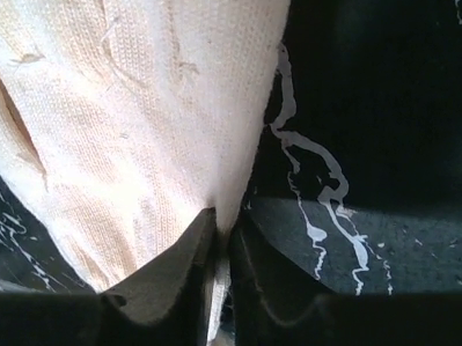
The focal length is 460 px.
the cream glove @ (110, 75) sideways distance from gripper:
Left: 3 cm
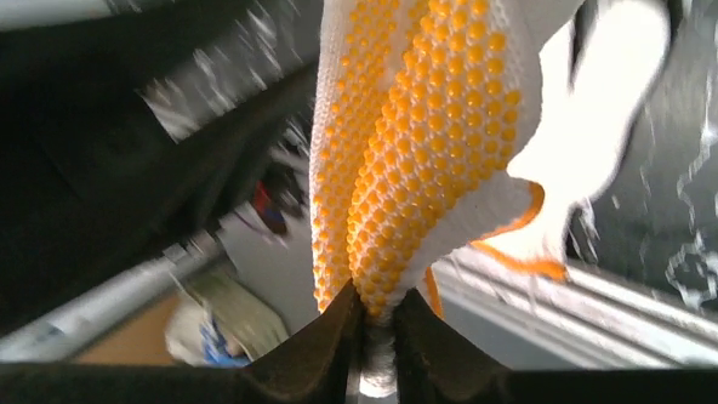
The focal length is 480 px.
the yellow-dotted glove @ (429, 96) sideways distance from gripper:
Right: 1 cm
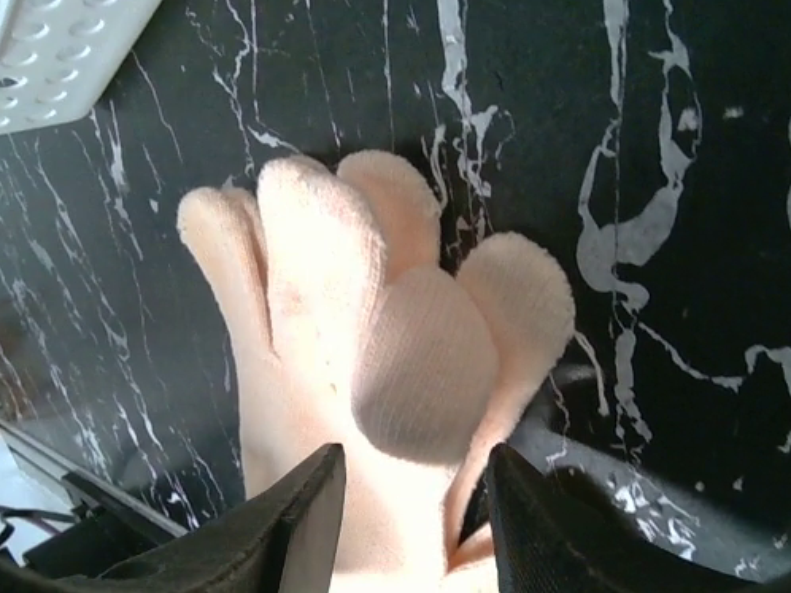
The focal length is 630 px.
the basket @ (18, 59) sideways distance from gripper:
Left: 11 cm
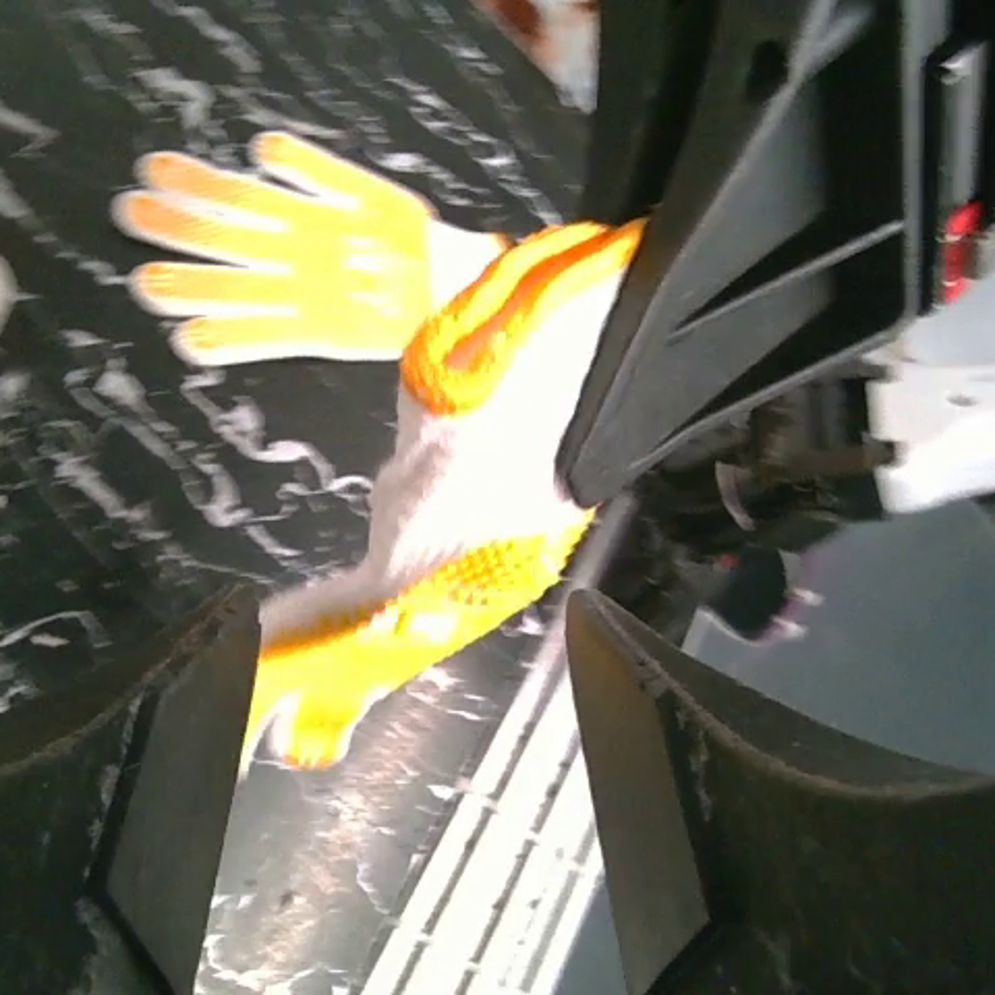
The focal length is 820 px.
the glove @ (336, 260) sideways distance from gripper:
Left: 5 cm
